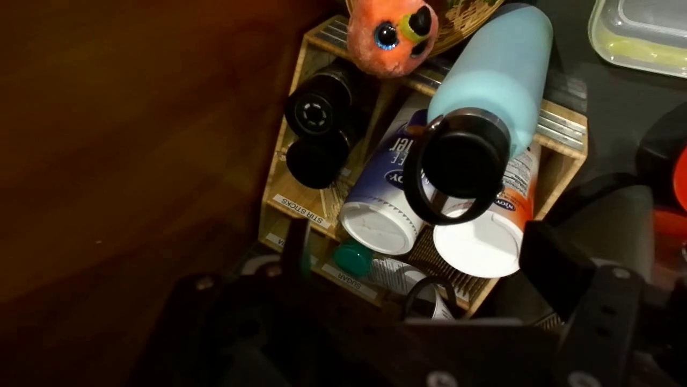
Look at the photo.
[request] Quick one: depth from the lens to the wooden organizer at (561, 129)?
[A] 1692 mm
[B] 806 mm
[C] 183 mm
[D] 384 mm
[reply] D
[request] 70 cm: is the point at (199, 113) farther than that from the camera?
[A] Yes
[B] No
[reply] B
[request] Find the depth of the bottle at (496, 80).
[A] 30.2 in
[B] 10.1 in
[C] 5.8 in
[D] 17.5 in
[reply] B
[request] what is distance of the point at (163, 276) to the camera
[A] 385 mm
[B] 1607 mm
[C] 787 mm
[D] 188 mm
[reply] A
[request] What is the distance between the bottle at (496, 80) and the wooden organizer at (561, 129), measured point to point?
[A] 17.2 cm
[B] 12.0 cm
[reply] A
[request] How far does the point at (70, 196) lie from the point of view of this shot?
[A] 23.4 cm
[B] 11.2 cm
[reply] A
